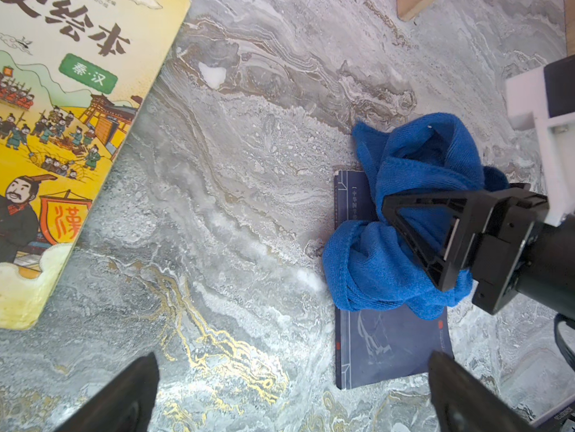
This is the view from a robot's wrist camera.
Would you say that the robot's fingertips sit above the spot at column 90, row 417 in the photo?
Yes.
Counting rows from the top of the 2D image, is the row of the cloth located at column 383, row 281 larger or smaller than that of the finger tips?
The row number is smaller for the cloth located at column 383, row 281.
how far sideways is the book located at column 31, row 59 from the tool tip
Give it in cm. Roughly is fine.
16 centimeters left, approximately.
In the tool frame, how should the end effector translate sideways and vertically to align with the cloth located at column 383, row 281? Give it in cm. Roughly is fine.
The gripper should go 7 centimeters right and 6 centimeters down.
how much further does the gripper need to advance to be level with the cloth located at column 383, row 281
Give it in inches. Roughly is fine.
Approx. 4 inches.
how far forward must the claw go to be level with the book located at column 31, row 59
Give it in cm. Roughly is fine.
I'd say 13 centimeters.
